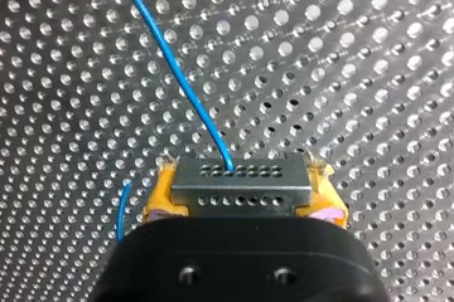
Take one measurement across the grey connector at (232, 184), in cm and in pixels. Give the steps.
Physical size: about 4.2 cm
Edges: (172, 184), (309, 184)
Size in the image = 309 - 172 = 137 px
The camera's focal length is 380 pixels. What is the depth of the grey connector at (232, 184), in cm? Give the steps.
Distance = focal length * physical size / size in the image = 380 * 4.2 / 137 = 11.6 cm
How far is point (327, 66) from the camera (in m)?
0.255
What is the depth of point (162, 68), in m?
0.285
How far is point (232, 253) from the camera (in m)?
0.079
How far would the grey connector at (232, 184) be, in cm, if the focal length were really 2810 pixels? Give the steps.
Distance = focal length * physical size / size in the image = 2810 * 4.2 / 137 = 86.1 cm
